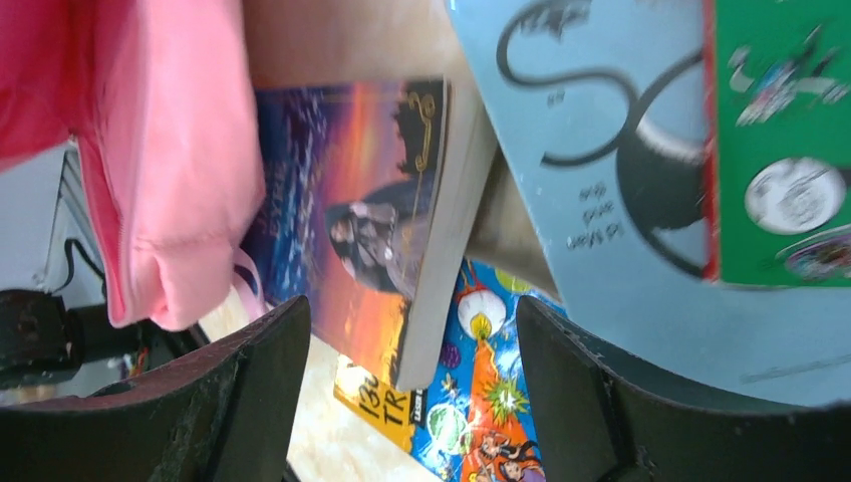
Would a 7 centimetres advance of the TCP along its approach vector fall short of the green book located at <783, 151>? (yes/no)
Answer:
No
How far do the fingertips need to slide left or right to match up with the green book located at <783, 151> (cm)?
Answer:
Right by 11.5 centimetres
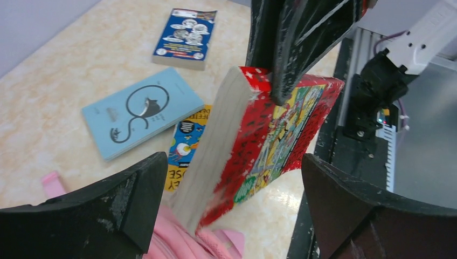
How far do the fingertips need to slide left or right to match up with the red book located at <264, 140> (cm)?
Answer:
Right by 2.4 centimetres
